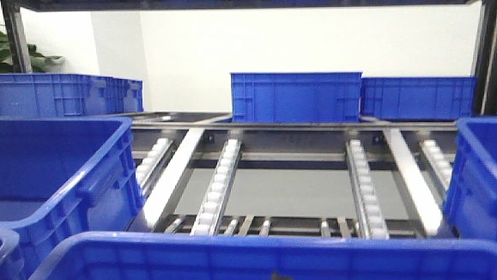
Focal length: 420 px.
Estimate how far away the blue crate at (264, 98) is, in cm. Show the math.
Actual size ≈ 38.8 cm
Edge pixels: (233, 98), (359, 97)
Apparent size = √((359 − 233)² + (98 − 97)²) = 126 px
Distance from the camera = focal length × actual size ÷ apparent size = 420 × 38.8 ÷ 126 = 129.3 cm
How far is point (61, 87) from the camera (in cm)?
132.6
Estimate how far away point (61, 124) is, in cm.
68.8
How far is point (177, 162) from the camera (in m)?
0.87
